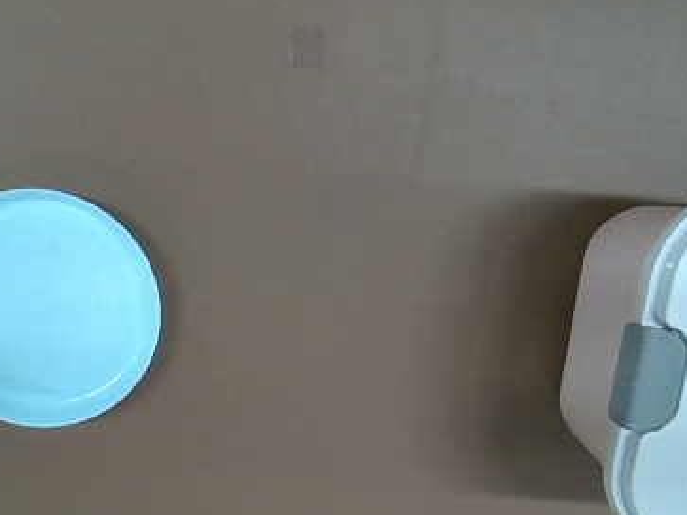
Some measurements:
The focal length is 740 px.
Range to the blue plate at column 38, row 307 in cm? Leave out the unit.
54.1
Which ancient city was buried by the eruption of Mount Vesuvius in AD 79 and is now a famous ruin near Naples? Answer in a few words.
Pompeii
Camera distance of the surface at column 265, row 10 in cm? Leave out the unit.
54.0
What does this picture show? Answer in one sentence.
A round light blue plate and a pale lidded container with a grey latch sit at opposite sides of a plain brown surface, both partly cut off by the edges of the picture.
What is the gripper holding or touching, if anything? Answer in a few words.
Nothing; no gripper is visible
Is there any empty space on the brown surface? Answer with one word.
Yes
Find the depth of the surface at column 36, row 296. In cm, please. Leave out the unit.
53.9
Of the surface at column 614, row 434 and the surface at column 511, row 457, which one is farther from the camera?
surface at column 511, row 457
